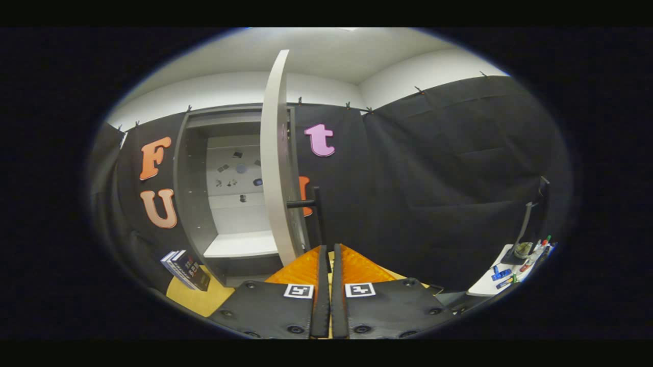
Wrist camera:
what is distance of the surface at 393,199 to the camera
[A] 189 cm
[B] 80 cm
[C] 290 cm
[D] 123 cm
D
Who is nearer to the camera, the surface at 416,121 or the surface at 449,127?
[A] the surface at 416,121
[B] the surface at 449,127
B
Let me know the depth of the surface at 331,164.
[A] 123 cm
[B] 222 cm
A
